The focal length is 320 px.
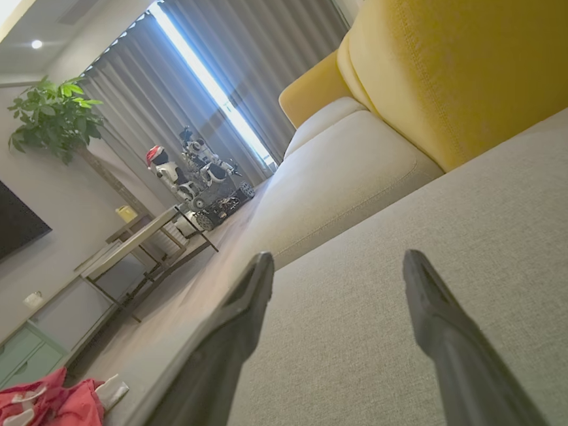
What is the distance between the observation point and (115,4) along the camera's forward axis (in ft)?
11.832

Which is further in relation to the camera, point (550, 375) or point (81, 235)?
point (81, 235)

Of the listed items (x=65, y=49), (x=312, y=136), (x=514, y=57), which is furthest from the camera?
(x=65, y=49)

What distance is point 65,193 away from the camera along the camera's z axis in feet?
10.743

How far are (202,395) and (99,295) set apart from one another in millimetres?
2959

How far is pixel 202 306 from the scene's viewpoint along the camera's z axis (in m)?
1.820

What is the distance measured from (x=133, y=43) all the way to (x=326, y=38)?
81.29 inches

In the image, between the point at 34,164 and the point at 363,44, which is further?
the point at 34,164

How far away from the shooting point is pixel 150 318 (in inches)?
88.79

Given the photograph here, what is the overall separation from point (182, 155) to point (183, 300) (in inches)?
91.98

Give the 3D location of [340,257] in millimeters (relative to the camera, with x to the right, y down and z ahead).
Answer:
(73, 58, 413)

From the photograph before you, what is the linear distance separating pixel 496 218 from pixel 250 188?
3.551m

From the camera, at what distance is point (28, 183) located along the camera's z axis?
3047 millimetres

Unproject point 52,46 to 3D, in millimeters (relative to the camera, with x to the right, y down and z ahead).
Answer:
(-2334, -1692, 3657)

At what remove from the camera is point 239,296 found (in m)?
0.089

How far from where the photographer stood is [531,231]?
23.2cm

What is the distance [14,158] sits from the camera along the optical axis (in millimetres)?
3069
